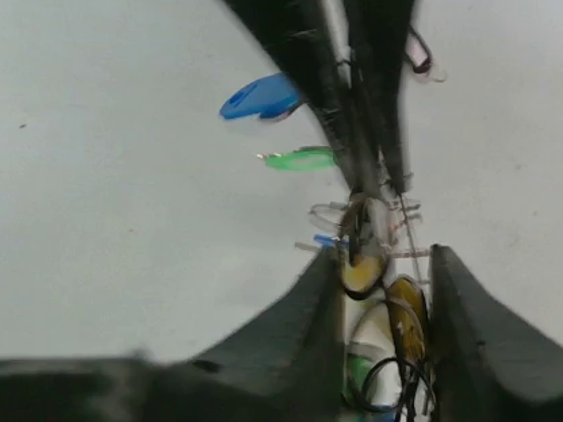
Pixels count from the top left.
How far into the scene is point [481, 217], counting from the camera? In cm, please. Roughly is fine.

Approximately 45 centimetres.

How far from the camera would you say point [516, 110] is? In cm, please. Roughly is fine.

Its depth is about 47 centimetres.

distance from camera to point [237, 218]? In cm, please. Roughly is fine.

The camera is 35 centimetres from point [237, 218].

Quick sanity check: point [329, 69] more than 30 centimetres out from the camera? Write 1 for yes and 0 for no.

0

